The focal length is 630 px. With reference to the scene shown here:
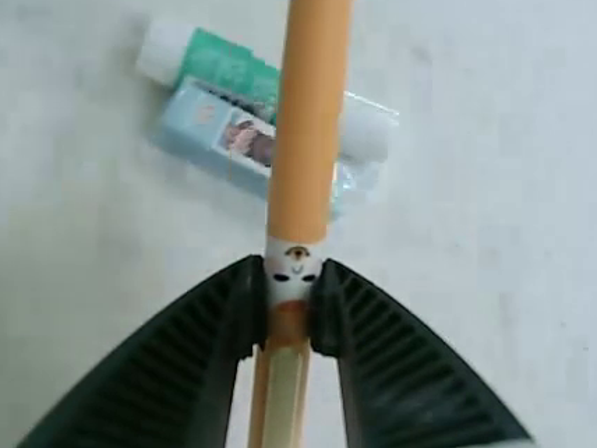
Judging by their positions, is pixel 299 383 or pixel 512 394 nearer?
pixel 299 383

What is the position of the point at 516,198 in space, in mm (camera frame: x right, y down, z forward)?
(80, -9, 226)

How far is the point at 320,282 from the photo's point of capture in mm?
126

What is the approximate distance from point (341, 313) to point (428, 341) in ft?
0.06

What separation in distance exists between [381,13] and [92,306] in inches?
6.00

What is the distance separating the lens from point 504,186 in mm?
227

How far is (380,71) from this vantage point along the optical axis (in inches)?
9.13

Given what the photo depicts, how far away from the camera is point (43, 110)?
194mm

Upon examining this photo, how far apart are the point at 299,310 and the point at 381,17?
155 mm

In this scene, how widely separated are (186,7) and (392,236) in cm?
10.7

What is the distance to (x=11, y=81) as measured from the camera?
195mm

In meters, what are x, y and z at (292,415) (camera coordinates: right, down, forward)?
(-0.001, 0.040, 0.133)

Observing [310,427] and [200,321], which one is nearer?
[200,321]

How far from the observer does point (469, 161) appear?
0.746 feet

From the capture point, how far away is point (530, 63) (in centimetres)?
25.3

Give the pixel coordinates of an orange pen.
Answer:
(318, 63)

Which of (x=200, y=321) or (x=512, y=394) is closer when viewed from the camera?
(x=200, y=321)

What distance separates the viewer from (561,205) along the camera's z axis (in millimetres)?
230

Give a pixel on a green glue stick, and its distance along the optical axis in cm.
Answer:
(201, 60), 19.2 cm

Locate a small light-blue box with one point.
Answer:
[216,129]
